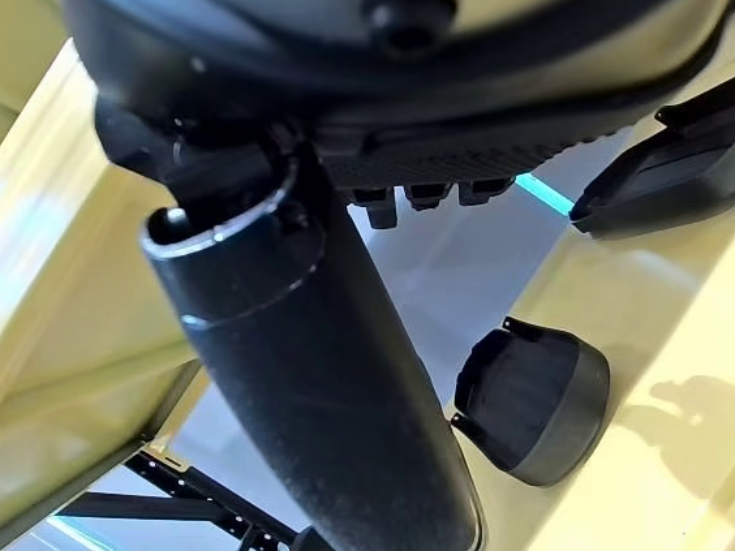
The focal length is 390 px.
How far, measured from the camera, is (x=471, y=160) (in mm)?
71

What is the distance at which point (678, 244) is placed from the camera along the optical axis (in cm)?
34.3

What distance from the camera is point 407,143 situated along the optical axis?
0.212 ft

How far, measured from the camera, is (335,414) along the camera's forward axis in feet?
0.205

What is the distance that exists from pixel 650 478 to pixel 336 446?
0.871 ft

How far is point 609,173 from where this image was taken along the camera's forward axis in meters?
0.487

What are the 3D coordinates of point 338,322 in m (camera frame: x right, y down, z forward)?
(-0.004, 0.007, 0.059)

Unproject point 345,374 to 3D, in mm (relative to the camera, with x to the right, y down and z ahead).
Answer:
(-3, 15, 61)

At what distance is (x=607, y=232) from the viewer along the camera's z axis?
0.466 m

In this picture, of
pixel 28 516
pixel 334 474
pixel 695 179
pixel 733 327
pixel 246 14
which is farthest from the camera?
pixel 28 516

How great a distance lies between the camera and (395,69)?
0.052m

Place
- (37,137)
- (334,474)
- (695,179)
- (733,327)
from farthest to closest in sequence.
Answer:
(695,179), (733,327), (37,137), (334,474)

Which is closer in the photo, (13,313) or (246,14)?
(246,14)

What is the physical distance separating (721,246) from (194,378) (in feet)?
2.180

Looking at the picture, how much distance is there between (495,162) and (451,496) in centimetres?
6.4

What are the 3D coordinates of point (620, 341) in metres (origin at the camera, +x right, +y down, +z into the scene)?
(0.220, 0.057, 0.333)

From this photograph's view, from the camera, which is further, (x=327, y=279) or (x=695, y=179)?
(x=695, y=179)

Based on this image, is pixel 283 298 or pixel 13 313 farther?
pixel 13 313

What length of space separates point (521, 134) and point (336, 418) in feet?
0.181

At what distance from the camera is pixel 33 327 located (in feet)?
0.670

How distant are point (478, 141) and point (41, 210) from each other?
0.703 feet

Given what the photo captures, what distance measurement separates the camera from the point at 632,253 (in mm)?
402

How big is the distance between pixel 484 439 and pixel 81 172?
1.343 ft
